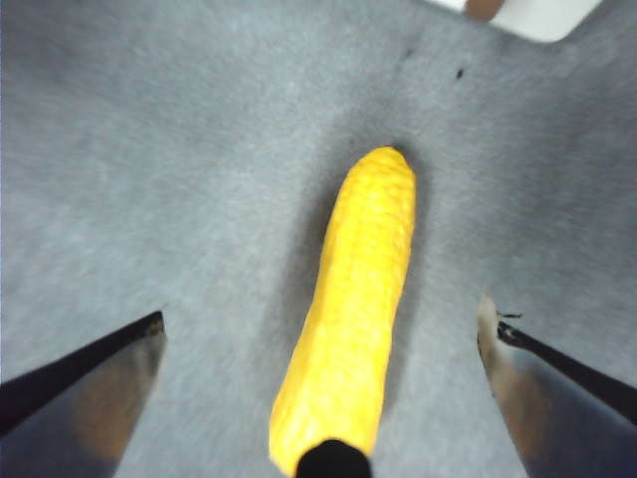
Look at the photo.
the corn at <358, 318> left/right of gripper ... right
